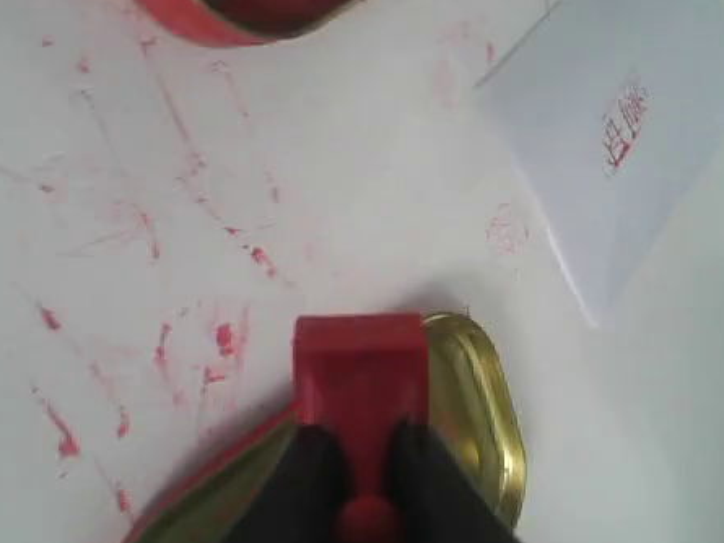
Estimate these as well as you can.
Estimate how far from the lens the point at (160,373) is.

179 mm

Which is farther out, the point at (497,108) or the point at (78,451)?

the point at (497,108)

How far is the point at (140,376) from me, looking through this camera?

175 mm

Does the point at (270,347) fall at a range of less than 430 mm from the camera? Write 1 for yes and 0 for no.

1

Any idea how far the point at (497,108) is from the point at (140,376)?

137 mm

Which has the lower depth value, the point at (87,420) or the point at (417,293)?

the point at (87,420)

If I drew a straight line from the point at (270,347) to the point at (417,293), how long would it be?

52 mm

